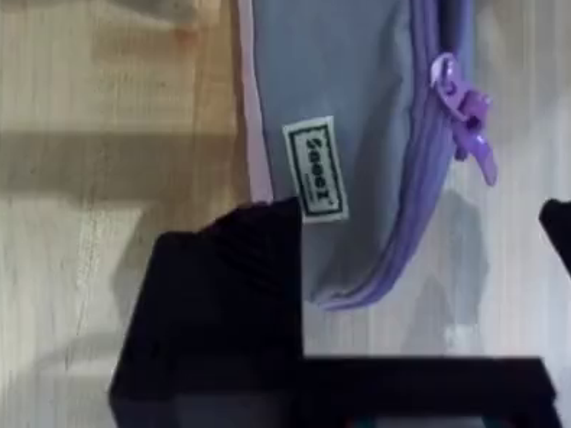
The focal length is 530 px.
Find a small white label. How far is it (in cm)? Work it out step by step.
Position in the image: (312, 158)
Edges: (307, 120), (324, 220)
Apparent span = sqrt((324 - 307)**2 + (220 - 120)**2) = 101 px
Real span ~ 3.7 cm
Distance from the camera = focal length * real span / apparent span = 530 * 3.7 / 101 = 19.4 cm
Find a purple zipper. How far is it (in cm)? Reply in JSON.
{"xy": [450, 104], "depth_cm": 16.7}
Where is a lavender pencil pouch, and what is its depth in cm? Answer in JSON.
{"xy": [367, 109], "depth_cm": 17.9}
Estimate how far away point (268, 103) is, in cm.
20.0
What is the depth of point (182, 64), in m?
0.247
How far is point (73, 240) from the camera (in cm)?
22.9
